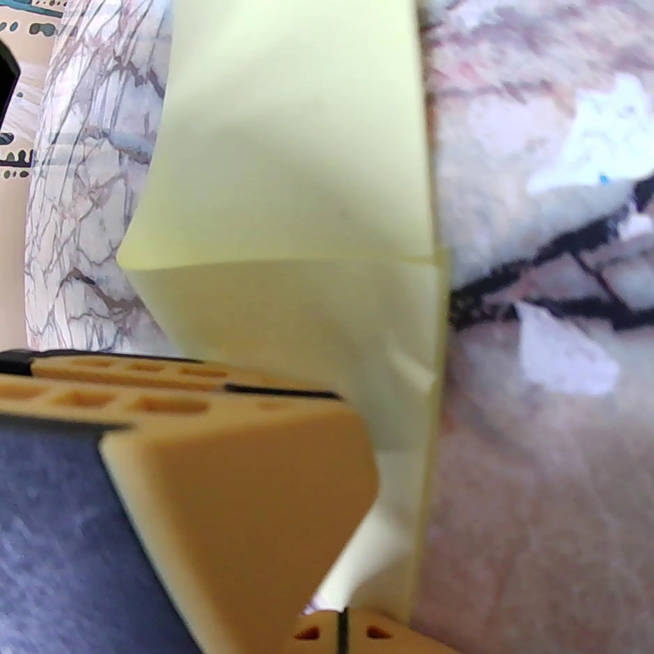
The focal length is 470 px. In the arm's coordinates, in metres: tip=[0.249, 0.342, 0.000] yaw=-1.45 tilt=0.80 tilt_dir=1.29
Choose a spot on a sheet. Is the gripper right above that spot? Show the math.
Sheet: at (292, 139)
Going straight down, the gripper lands at: (361, 591)
Gap right in the picture ~ -0.017 m
Gap up in the picture ~ 0.093 m
Picture right, in the arm's axes = (cos(yaw), sin(yaw)) = (cos(-1.45), sin(-1.45)) = (0.121, -0.993)
Picture up, in the arm's axes = (-sin(yaw), cos(yaw)) = (0.993, 0.121)
Move = gap right * picture right + gap up * picture up = -0.017 * (0.121, -0.993) + 0.093 * (0.993, 0.121) = (0.090, 0.028) m
Target = tip + move = (0.249, 0.342) + (0.090, 0.028) = (0.339, 0.370) m
Distance to move = sqrt(0.090**2 + 0.028**2) = 0.094 m
Lined up (within 0.02 m)? 0.094 >= 0.02, so no
